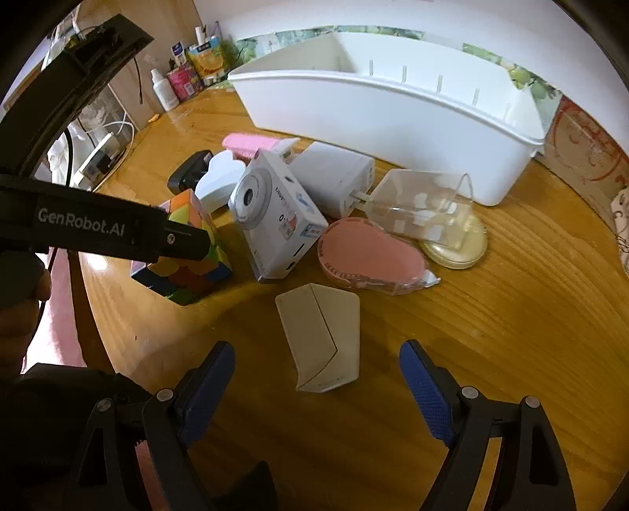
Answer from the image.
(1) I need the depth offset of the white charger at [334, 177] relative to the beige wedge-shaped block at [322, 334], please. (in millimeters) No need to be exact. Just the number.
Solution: 38
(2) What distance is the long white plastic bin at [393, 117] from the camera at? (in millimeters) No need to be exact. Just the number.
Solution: 148
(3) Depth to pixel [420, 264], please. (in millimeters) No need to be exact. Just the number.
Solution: 141
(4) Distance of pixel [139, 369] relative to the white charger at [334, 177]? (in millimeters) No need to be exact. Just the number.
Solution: 223
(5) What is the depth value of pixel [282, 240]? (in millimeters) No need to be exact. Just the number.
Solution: 137
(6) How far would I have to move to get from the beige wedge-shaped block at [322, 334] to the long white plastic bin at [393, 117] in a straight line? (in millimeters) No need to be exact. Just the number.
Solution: 161
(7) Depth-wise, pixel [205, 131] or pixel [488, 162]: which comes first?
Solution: pixel [488, 162]
